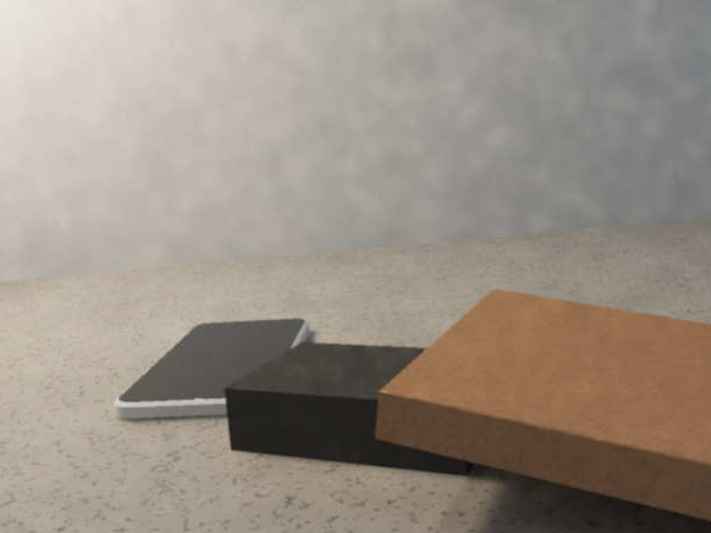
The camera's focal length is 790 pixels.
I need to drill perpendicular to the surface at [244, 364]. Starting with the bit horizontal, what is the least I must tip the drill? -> 90 deg
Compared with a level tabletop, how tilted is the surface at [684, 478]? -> 90 deg
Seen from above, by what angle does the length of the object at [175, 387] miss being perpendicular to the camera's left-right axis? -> 4 deg
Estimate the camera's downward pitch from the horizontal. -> 10 deg
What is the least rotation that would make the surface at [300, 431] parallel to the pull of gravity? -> 0 deg
